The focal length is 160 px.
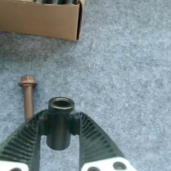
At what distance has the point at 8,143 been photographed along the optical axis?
0.276 feet

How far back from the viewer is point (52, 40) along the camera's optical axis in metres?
0.198

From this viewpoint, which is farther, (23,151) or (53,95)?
(53,95)

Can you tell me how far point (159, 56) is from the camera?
0.205 meters

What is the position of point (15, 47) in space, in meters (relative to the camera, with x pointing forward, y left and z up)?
(0.191, 0.085, 0.046)

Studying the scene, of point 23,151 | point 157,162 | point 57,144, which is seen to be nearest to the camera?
point 23,151

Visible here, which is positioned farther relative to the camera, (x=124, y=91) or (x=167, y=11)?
(x=167, y=11)

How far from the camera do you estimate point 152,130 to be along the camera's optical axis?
182mm

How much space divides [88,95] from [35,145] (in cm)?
10.3

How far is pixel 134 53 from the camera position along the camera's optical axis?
203mm

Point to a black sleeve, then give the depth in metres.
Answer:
(59, 137), 0.112 metres

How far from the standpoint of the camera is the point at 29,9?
0.149m

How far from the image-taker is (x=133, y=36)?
8.23 inches

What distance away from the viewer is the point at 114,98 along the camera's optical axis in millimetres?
186

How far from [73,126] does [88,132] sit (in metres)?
0.018

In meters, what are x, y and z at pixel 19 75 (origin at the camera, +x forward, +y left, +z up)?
(0.183, 0.077, 0.012)

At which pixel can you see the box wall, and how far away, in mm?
(23,21), 169 mm

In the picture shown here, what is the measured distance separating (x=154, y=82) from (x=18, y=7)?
0.167 metres

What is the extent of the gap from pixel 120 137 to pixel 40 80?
107mm
